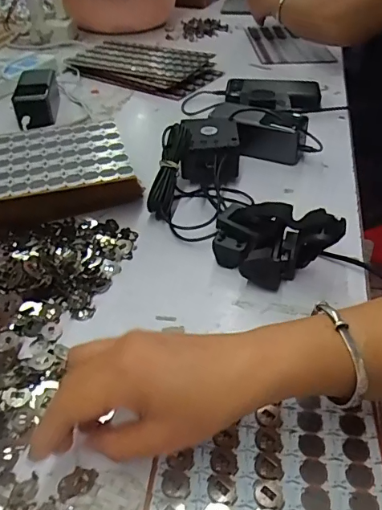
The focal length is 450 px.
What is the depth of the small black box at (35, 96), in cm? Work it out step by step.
Endpoints: (35, 69), (35, 129)
Real size ~ 9.8 cm
Size in pixels = 129 - 69 = 60 px
Distance from the camera = focal length * real size / size in pixels = 450 * 9.8 / 60 = 73.5 cm
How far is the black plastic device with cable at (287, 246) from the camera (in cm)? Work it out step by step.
Endpoints: (214, 236), (343, 236)
Real size ~ 12.3 cm
Size in pixels = 343 - 214 = 129 px
Distance from the camera = focal length * real size / size in pixels = 450 * 12.3 / 129 = 42.9 cm
